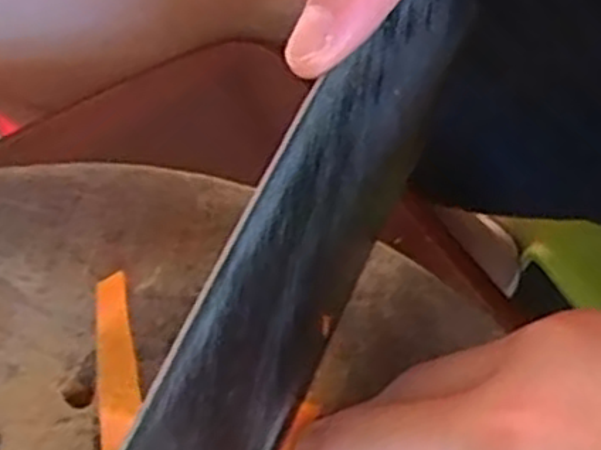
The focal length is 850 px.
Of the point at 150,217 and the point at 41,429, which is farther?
the point at 150,217

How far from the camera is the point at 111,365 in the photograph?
0.814 ft

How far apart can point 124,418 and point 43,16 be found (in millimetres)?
174

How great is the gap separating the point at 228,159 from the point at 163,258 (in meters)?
0.095

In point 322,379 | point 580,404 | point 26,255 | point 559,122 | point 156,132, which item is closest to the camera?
point 580,404

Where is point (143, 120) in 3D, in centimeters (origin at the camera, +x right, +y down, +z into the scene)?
(-6.1, -4.1, 34.5)

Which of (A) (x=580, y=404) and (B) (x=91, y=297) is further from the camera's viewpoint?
(B) (x=91, y=297)

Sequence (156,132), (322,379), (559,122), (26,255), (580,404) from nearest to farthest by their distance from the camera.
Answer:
(580,404) < (322,379) < (26,255) < (156,132) < (559,122)

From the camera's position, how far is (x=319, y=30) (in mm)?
182

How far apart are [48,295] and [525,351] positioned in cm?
15.2

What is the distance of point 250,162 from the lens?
1.151ft

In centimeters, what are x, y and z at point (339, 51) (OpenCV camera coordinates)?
(0.8, -3.7, 18.2)

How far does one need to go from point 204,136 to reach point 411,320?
140 millimetres

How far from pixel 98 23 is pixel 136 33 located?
0.015m

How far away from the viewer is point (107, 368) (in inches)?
9.76

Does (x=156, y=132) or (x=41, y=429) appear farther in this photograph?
(x=156, y=132)

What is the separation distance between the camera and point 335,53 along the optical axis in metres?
0.182

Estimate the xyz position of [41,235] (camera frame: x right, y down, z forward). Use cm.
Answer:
(-7.8, 0.3, 27.1)

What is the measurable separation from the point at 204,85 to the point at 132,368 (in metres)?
0.143

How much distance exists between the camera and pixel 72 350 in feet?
0.827

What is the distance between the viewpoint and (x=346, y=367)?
24.2cm

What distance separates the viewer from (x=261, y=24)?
1.178 feet

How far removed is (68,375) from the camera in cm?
24.9
